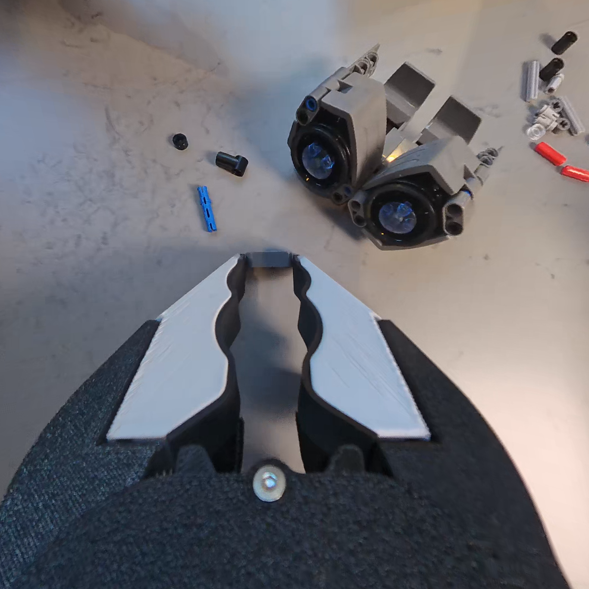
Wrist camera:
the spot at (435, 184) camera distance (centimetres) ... 11.9
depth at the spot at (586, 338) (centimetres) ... 16.4
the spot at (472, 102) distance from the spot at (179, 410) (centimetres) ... 21.4
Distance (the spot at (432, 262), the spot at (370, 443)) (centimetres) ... 12.2
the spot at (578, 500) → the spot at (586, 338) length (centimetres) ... 7.6
